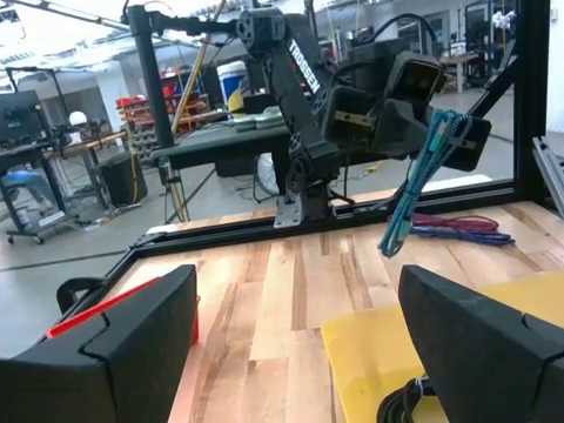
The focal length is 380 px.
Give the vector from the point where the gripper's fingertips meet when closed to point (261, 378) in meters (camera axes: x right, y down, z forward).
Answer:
(-0.026, 0.148, 0.270)

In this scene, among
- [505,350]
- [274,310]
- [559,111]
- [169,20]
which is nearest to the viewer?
[505,350]

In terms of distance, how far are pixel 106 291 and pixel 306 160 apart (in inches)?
15.50

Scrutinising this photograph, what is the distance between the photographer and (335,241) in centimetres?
64.9

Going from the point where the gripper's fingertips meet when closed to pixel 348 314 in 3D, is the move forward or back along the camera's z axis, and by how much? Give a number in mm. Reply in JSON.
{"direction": "forward", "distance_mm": 346}

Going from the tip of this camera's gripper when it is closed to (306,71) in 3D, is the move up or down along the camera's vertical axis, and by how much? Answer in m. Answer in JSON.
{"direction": "up", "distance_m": 0.238}

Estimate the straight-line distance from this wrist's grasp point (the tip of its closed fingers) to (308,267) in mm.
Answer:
477

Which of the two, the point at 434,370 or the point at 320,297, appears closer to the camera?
the point at 434,370

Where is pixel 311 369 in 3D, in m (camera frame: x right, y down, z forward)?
(0.030, 0.158, 0.380)

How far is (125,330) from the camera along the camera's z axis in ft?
0.214

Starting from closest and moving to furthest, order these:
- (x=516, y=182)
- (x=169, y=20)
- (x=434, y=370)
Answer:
(x=434, y=370) → (x=516, y=182) → (x=169, y=20)

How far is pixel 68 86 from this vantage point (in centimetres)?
425.5

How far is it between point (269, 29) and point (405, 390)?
561 millimetres

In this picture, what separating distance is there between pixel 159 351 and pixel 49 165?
13.421 feet

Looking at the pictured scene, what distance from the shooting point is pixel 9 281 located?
281.1cm

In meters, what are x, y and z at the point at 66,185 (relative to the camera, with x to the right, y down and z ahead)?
(-2.196, -0.270, 3.763)

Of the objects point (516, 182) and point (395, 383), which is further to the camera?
point (516, 182)

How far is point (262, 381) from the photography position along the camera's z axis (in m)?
0.376

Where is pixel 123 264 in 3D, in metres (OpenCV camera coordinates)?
(-0.292, 0.098, 0.687)

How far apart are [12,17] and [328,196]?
494.6 cm

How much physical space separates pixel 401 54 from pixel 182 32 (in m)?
0.841

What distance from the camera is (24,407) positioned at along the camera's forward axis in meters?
0.039

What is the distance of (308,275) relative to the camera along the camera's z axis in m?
0.558

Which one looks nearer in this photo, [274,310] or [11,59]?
[274,310]

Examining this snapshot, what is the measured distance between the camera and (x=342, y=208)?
740 mm

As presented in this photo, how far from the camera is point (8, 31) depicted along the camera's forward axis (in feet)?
13.260

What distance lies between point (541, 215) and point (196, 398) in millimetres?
570
